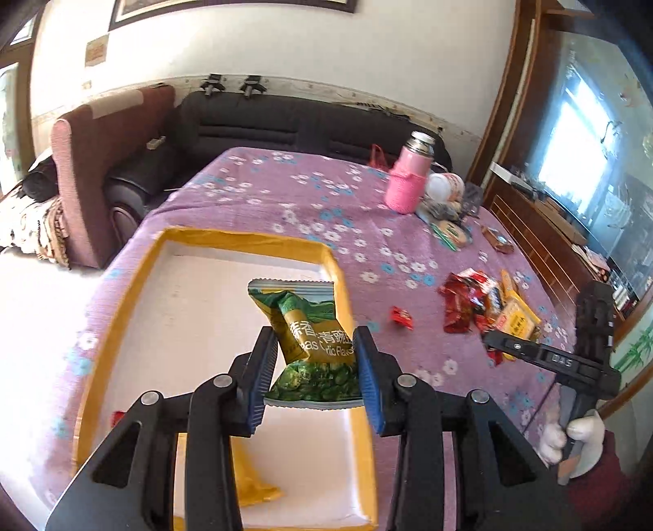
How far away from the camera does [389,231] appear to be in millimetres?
436

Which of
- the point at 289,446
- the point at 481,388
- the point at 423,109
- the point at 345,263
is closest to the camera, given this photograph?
the point at 289,446

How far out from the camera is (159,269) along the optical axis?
0.859 ft

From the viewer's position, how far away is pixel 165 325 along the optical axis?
223 mm

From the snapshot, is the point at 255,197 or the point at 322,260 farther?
the point at 255,197

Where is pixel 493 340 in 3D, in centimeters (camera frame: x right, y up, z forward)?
(21.3, -8.5, 23.6)

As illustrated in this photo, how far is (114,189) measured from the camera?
894 mm

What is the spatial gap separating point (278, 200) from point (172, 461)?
17.34 inches

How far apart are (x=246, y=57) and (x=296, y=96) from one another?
44.2 cm

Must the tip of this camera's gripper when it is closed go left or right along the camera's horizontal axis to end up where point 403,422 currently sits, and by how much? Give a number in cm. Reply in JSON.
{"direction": "right", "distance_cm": 2.7}

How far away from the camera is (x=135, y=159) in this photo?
99.9 cm

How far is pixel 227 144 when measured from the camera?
123.7 centimetres

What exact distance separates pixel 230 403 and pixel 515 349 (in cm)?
27.8

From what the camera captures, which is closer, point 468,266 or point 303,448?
point 303,448

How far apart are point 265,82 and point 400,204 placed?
1.38m

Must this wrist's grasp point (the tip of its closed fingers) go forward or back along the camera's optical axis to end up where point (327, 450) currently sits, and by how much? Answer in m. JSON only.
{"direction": "forward", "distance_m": 0.039}

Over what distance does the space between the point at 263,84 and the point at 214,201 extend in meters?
1.38

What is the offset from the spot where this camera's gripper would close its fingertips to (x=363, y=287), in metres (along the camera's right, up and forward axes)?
(0.066, 0.009, 0.199)

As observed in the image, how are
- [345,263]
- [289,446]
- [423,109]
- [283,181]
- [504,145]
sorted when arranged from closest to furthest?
1. [289,446]
2. [345,263]
3. [283,181]
4. [504,145]
5. [423,109]

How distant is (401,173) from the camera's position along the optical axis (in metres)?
0.47

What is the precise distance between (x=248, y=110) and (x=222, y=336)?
1396mm

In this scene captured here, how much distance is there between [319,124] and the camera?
127.6 cm

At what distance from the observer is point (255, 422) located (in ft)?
0.23

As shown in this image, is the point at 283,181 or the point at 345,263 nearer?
the point at 345,263

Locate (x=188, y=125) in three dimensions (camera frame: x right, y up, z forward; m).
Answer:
(-0.738, 0.838, 1.168)

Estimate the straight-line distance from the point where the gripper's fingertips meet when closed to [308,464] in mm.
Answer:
126

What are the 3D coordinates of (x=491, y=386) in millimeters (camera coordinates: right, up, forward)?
(230, -153, 240)
